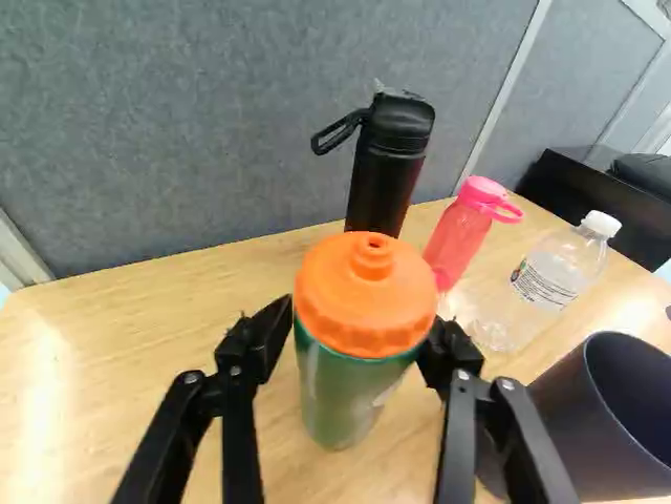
From the camera, how far is the spot at pixel (545, 211)? (Unit: cm) Round it.
approx. 68 cm

Camera distance of the spot at pixel (392, 290)? (Unit: cm) Round it.
approx. 11 cm

Would you say the spot at pixel (440, 233) sits under 46 cm away from the camera?
yes

